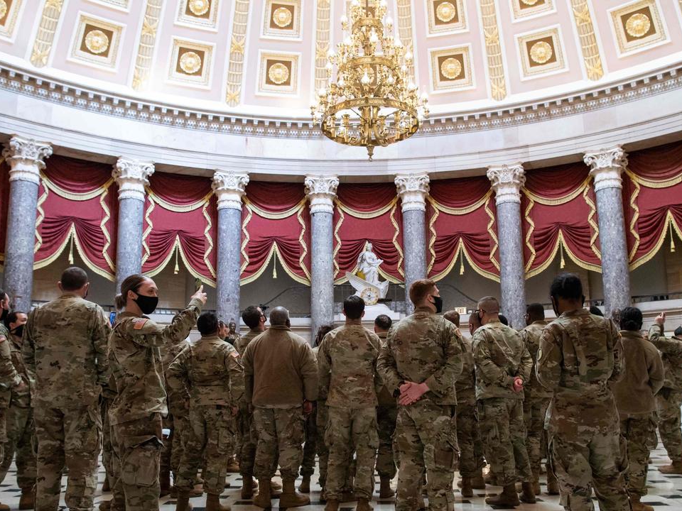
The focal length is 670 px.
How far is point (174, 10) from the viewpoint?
17836mm

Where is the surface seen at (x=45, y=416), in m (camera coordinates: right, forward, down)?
(-2.07, 4.69, 1.13)

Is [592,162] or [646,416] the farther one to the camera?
[592,162]

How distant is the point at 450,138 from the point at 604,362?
48.2 ft

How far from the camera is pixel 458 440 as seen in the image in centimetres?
634

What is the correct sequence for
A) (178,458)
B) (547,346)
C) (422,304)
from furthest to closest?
(178,458) > (422,304) > (547,346)

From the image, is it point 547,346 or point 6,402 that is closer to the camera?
point 547,346

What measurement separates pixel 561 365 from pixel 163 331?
2.59 m

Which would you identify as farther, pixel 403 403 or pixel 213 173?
pixel 213 173

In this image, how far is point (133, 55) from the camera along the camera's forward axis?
57.6 ft

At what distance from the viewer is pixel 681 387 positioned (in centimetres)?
711

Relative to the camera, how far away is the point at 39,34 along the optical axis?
16.3 metres

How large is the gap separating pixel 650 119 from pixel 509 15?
4.77 meters

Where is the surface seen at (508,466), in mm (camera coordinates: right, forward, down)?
(1434, 5682, 1810)

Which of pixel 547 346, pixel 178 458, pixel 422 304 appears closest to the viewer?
pixel 547 346

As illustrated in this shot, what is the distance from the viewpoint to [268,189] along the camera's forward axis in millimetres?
18729

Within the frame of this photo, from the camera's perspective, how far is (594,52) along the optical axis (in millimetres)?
17110

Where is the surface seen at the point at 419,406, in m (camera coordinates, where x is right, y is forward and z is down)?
(0.57, 4.83, 1.10)

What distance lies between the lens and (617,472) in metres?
4.05

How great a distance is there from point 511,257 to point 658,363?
1190 centimetres

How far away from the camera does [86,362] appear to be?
4.78m

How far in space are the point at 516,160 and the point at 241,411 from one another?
12973 millimetres

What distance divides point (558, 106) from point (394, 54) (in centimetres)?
773
